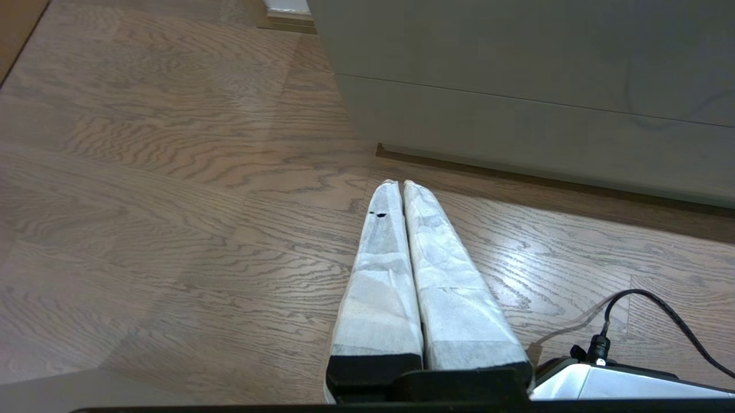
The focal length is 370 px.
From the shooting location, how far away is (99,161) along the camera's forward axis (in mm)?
1077

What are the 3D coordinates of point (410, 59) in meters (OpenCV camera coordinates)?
(0.061, -0.224, 0.547)

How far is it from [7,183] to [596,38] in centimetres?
151.4

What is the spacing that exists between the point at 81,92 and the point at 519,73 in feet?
4.26

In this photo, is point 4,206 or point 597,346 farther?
point 4,206

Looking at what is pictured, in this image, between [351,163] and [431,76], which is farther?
[351,163]

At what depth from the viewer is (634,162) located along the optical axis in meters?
0.68

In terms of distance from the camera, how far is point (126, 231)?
1002 mm

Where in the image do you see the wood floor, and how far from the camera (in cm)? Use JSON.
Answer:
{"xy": [143, 201], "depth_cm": 101.8}

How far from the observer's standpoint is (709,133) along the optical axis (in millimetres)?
548

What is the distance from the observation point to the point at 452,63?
1.749 ft

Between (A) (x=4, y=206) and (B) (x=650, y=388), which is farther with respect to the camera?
(A) (x=4, y=206)

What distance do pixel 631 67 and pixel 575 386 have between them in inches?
17.80

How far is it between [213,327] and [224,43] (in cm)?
83.0

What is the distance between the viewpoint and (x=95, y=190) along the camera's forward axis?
1051 millimetres

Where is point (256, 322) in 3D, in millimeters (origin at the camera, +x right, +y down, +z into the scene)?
(-267, 265, 885)

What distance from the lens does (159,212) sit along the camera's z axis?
1001mm

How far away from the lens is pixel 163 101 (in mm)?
1100
